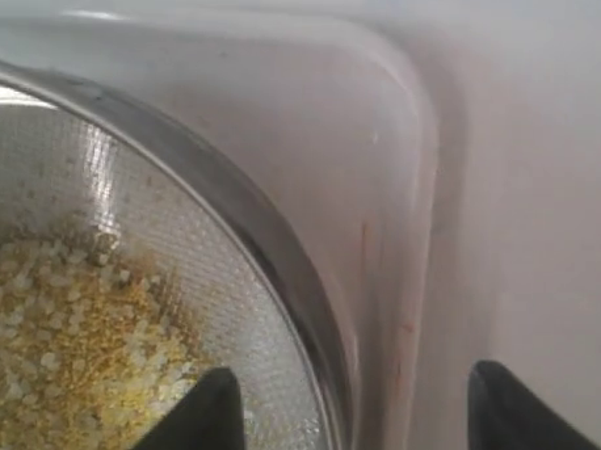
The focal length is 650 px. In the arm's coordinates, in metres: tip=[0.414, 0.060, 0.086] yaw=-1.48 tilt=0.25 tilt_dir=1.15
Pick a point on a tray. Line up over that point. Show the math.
Tray: at (377, 154)
Spot straight below the gripper: (397, 308)
Gap right in the image ~ -0.007 m
Gap up in the image ~ 0.044 m
Image right, in the arm's axes = (cos(yaw), sin(yaw)) = (cos(-1.48), sin(-1.48)) = (0.091, -0.996)
Image up, in the arm's axes = (-sin(yaw), cos(yaw)) = (0.996, 0.091)
Move = gap right * image right + gap up * image up = -0.007 * (0.091, -0.996) + 0.044 * (0.996, 0.091) = (0.043, 0.011) m
New position = tip + move = (0.414, 0.060) + (0.043, 0.011) = (0.457, 0.071) m
Distance to move = sqrt(0.043**2 + 0.011**2) = 0.044 m
Lined up before moving (within 0.02 m)? 0.044 >= 0.02, so no
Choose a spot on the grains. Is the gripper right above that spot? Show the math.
Grains: at (30, 352)
Spot straight below the gripper: (397, 308)
Gap right in the image ~ -0.112 m
Gap up in the image ~ -0.021 m
Image right, in the arm's axes = (cos(yaw), sin(yaw)) = (cos(-1.48), sin(-1.48)) = (0.091, -0.996)
Image up, in the arm's axes = (-sin(yaw), cos(yaw)) = (0.996, 0.091)
Move = gap right * image right + gap up * image up = -0.112 * (0.091, -0.996) + (-0.021) * (0.996, 0.091) = (-0.031, 0.110) m
New position = tip + move = (0.414, 0.060) + (-0.031, 0.110) = (0.383, 0.170) m
Distance to move = sqrt((-0.031)**2 + 0.110**2) = 0.114 m
Lined up (within 0.02 m)? 0.114 >= 0.02, so no
